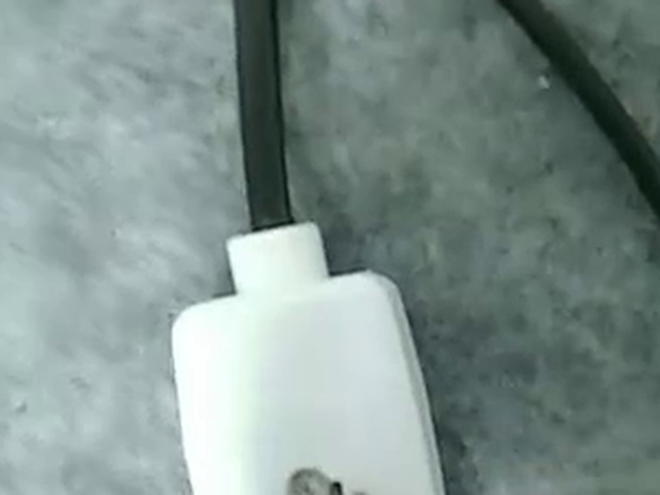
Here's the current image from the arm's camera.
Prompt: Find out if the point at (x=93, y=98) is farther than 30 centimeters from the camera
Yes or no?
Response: no

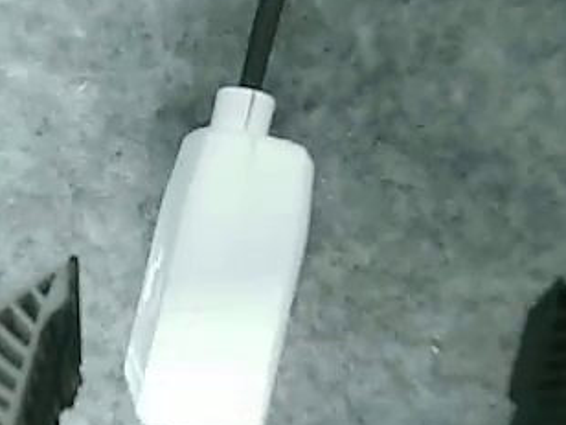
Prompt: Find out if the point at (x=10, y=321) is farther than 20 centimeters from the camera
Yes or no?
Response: no

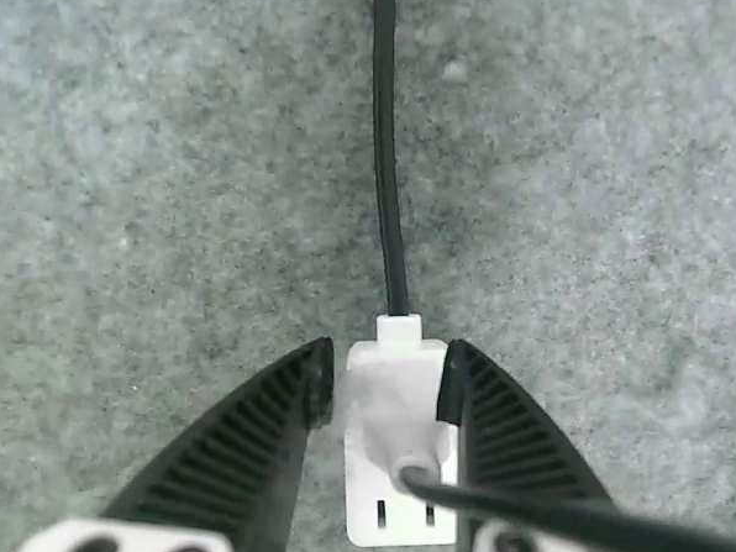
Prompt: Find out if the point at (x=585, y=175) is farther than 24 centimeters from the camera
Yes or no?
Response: no

